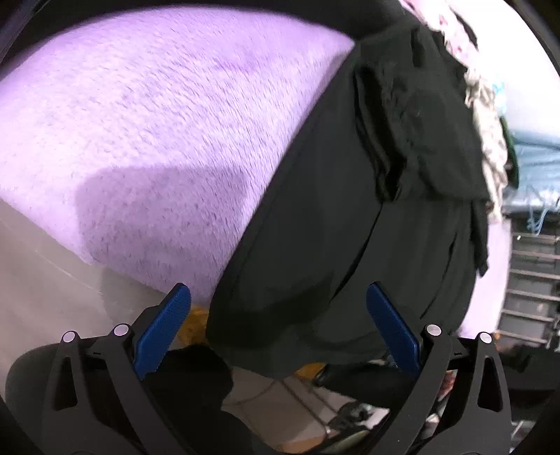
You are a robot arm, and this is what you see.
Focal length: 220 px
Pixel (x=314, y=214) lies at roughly 123 millimetres from the camera.
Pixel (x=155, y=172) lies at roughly 91 millimetres from the camera.
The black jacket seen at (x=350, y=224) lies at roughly 137 millimetres from the camera.
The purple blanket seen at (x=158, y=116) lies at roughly 86 millimetres from the camera.
